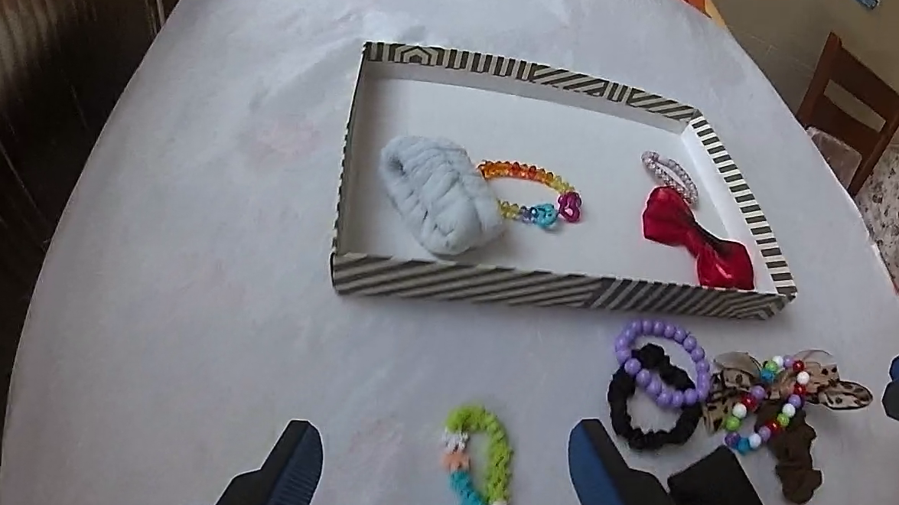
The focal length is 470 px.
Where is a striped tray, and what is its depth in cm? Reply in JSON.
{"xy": [355, 271], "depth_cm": 23.7}
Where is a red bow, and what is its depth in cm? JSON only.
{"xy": [724, 264], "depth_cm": 31.1}
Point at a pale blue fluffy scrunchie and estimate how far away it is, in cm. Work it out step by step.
Location: (440, 194)
Edge pixels: (401, 216), (475, 167)
Span in the image = sqrt((475 - 401)**2 + (216 - 167)**2) = 89 px
Real span ~ 5.3 cm
Distance from the camera = focal length * real span / span in the image = 470 * 5.3 / 89 = 28.0 cm
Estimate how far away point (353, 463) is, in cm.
21.2
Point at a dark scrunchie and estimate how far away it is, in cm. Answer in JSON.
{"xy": [653, 357], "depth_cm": 26.1}
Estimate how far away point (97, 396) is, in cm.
19.6
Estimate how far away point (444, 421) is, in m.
0.230
